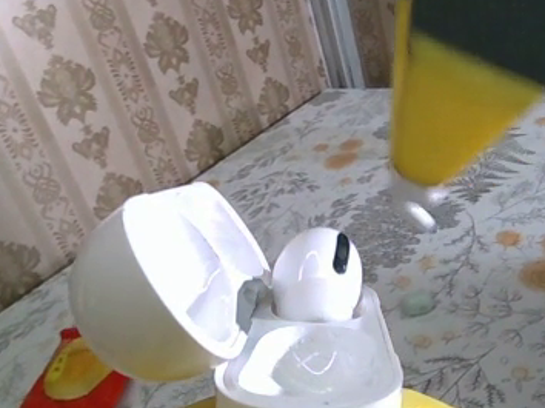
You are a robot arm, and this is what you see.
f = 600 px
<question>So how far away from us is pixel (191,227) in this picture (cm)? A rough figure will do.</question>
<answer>8 cm.</answer>
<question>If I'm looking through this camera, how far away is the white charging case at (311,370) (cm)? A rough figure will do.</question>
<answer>7 cm.</answer>
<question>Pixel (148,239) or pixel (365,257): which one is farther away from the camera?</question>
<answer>Pixel (365,257).</answer>
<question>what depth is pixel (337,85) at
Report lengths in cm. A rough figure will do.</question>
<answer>94 cm.</answer>
